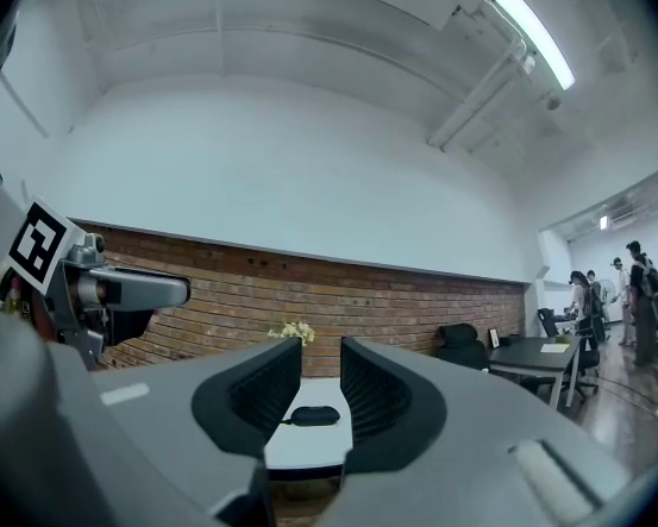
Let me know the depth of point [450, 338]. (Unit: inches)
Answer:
43.2 in
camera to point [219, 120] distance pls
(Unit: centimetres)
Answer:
92.4 cm
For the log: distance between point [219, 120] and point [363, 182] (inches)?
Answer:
44.3 in
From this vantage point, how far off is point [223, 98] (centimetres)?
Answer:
96.5 cm
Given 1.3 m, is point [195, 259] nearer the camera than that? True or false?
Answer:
true
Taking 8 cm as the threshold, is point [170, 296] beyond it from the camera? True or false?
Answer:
true
